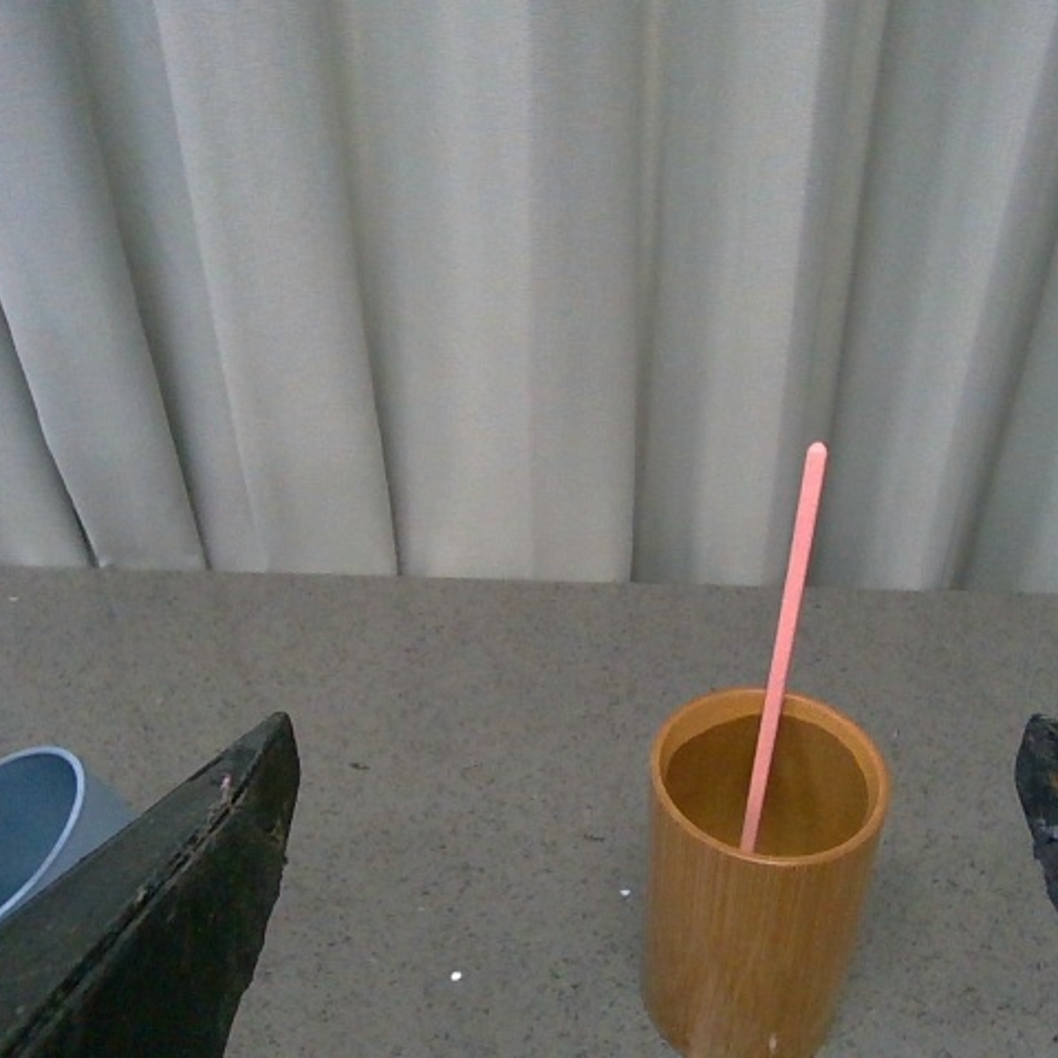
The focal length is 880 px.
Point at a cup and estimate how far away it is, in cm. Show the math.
Position in the image: (750, 931)
Edge pixels: (652, 870), (867, 877)
Size in pixels = √((867 − 652)² + (877 − 870)²) = 215 px
Real size ≈ 7.1 cm
Distance = focal length × real size ÷ size in pixels = 880 × 7.1 ÷ 215 = 29.1 cm
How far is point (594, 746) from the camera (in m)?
0.491
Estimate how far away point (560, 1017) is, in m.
0.360
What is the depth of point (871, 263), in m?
0.558
